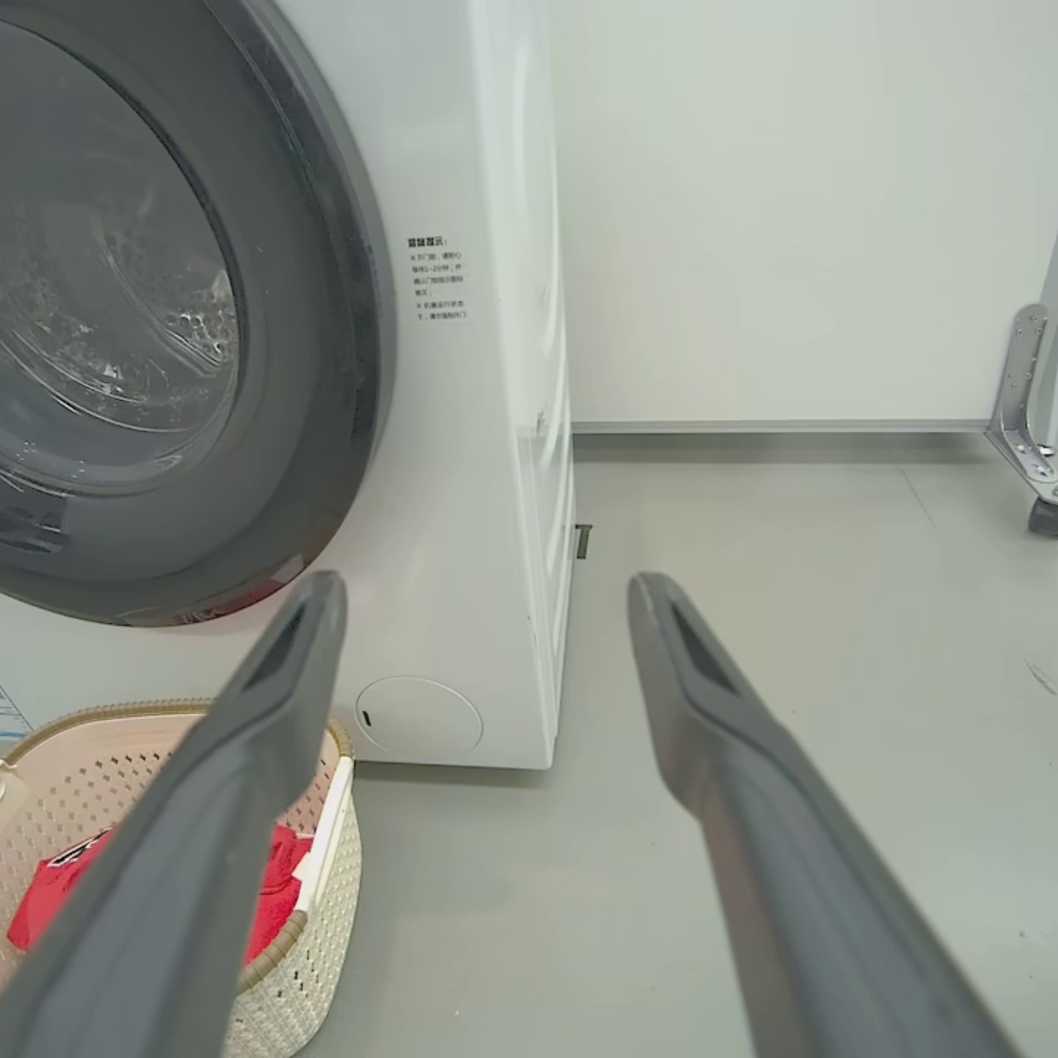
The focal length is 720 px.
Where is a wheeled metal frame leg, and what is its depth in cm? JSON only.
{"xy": [1055, 497], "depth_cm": 80.7}
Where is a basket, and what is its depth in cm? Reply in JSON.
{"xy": [77, 769], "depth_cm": 57.0}
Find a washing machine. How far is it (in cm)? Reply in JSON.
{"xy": [122, 244], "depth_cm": 44.8}
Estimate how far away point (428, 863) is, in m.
0.57
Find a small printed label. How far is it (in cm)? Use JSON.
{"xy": [435, 259], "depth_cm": 38.0}
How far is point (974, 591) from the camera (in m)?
0.77
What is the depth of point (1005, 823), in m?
0.55
